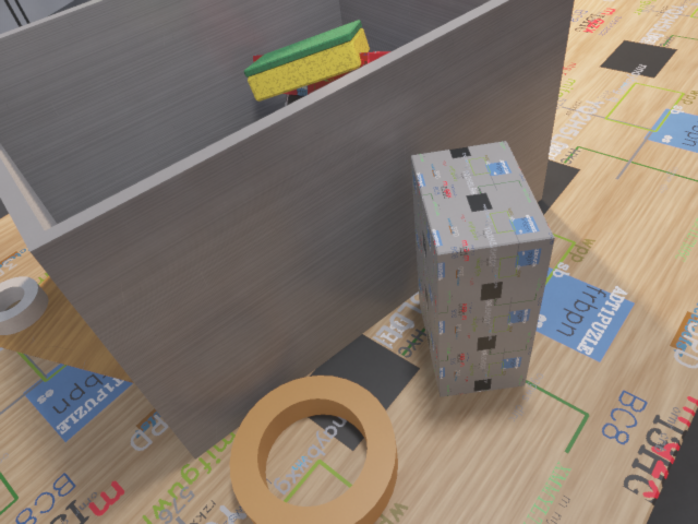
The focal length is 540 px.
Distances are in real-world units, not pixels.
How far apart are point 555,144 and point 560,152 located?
0.049 feet

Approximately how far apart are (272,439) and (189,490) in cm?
6.7

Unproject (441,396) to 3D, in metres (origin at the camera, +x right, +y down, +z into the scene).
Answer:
(0.070, 0.102, 0.405)

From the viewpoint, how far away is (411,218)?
1.358ft

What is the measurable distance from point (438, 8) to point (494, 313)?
0.315 metres

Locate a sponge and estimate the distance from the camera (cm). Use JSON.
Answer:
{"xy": [308, 61], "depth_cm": 42.2}

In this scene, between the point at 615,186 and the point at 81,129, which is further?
the point at 615,186

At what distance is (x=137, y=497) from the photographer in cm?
38.3

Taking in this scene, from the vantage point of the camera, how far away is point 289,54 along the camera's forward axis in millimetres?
423

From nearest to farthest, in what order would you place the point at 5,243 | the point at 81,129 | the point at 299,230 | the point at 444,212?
the point at 444,212, the point at 299,230, the point at 81,129, the point at 5,243

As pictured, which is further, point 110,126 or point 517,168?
point 110,126

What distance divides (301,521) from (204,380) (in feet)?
0.357

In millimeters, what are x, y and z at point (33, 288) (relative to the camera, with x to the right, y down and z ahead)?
(-306, 26, 520)

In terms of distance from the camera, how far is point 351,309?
42.6cm

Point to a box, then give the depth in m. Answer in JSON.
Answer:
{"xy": [479, 265], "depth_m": 0.303}

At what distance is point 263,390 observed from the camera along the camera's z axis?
40.6 centimetres

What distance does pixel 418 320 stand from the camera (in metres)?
0.458

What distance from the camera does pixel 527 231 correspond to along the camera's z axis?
0.972ft

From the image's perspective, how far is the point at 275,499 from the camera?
13.59 inches
